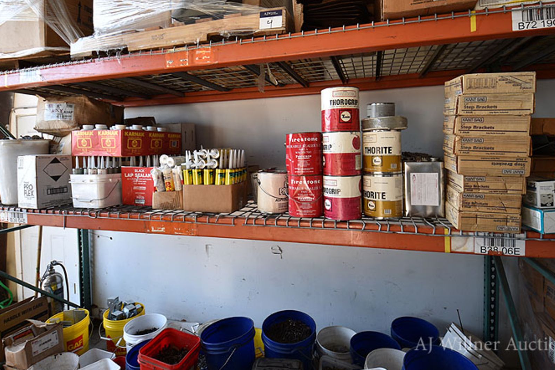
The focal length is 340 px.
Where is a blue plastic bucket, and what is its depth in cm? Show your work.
Pixel: (436, 361)
Opposite edges: (403, 359), (477, 367)
Size in pixels = √((477 − 403)² + (367 − 359)²) = 74 px
Real size ≈ 30.9 cm
Depth = focal length × real size ÷ size in pixels = 340 × 30.9 ÷ 74 = 142.0 cm
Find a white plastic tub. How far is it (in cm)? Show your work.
Pixel: (10, 163)
Opposite edges: (0, 201), (24, 139)
Size in pixels = √((24 − 0)² + (201 − 139)²) = 66 px
Real size ≈ 31.6 cm
Depth = focal length × real size ÷ size in pixels = 340 × 31.6 ÷ 66 = 162.8 cm
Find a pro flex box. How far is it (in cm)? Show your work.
Pixel: (43, 180)
Opposite edges: (18, 204), (69, 156)
Size in pixels = √((69 − 18)² + (204 − 156)²) = 70 px
Real size ≈ 32.5 cm
Depth = focal length × real size ÷ size in pixels = 340 × 32.5 ÷ 70 = 157.9 cm
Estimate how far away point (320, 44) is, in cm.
118.1
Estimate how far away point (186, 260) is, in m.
2.264
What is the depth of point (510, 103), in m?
1.077
